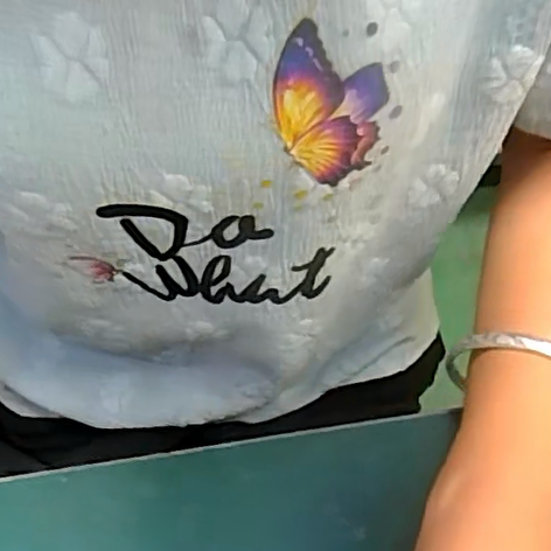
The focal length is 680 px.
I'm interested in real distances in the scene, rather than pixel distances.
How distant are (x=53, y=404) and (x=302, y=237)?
0.228 meters

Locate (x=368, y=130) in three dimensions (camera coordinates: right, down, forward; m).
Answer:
(0.030, -0.047, 0.229)

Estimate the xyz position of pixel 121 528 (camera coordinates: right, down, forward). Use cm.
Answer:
(-6.7, 11.0, 28.9)

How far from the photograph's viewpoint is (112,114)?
21.1 cm

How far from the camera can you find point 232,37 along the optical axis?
20.8cm

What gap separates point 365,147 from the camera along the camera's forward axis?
9.24 inches

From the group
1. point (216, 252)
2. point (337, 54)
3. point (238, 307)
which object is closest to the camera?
point (337, 54)

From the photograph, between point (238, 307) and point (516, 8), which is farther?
point (238, 307)

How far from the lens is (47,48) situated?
20.0 centimetres

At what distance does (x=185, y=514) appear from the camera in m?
0.291

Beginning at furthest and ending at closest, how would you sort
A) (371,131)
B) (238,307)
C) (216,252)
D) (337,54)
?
(238,307) > (216,252) > (371,131) > (337,54)

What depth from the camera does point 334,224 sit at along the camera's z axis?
26.3 centimetres

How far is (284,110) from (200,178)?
0.115 feet

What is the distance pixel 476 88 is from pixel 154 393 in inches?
9.37

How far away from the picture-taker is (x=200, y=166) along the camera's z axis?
22.5 cm

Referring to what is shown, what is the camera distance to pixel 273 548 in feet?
0.946

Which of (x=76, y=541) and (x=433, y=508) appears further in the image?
(x=76, y=541)

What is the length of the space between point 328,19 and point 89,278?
13.6cm

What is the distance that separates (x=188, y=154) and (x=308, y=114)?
40 millimetres

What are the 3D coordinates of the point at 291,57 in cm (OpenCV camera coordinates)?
(0.4, -6.5, 21.0)

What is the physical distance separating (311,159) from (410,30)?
48 mm

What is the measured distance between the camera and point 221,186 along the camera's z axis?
0.761 feet
